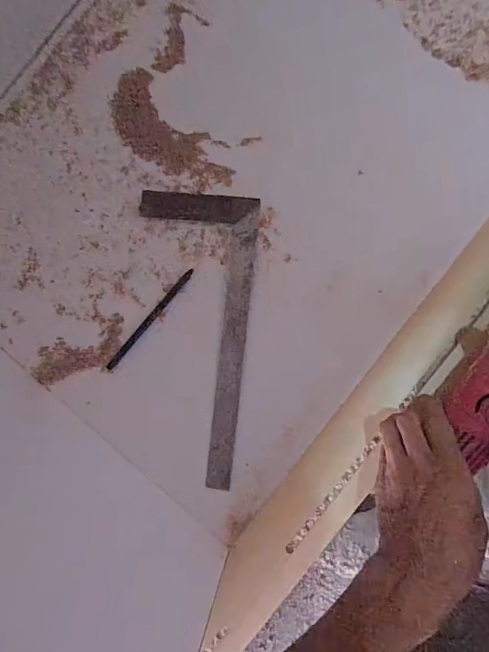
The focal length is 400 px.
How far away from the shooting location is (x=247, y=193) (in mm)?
422

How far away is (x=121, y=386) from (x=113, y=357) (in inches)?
1.23

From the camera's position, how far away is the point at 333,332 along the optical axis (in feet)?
1.353

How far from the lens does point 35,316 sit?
1.448ft

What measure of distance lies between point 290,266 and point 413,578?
0.938 feet

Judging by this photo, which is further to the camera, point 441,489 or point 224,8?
point 224,8

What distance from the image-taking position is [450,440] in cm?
32.5

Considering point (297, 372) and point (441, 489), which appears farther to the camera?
point (297, 372)

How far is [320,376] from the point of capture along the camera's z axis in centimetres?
40.9

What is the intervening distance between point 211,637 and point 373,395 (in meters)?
0.288

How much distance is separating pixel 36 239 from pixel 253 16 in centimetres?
34.7

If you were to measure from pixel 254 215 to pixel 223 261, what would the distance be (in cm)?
5.8

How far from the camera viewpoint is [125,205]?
0.438 meters

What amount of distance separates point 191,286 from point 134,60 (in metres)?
0.265

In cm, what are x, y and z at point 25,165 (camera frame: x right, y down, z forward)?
(-25.0, -18.3, 45.9)

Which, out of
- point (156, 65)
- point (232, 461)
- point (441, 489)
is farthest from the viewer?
point (156, 65)

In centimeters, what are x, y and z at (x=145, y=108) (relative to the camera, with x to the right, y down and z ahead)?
(-11.0, -24.0, 44.5)

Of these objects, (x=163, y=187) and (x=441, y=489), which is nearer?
(x=441, y=489)

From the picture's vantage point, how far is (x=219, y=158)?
43.6cm

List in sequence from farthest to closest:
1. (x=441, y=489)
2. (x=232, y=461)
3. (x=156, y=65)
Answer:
1. (x=156, y=65)
2. (x=232, y=461)
3. (x=441, y=489)

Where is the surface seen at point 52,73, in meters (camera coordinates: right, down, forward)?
(-0.222, -0.292, 0.466)

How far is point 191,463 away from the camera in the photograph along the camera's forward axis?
0.407 meters

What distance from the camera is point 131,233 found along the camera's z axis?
1.432 ft
